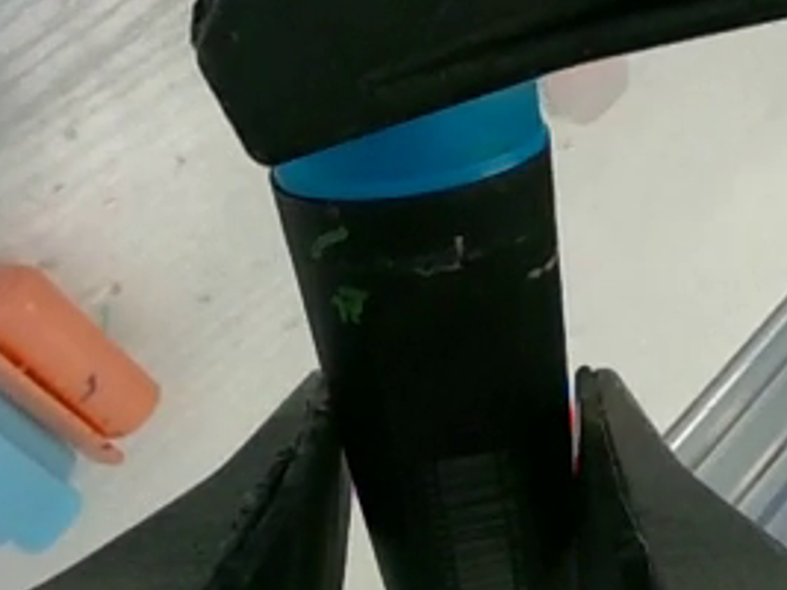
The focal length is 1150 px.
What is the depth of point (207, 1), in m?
0.090
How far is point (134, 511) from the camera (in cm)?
25.5
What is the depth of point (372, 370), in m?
0.112
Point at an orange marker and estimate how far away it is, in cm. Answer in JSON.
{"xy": [28, 337], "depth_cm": 21.2}
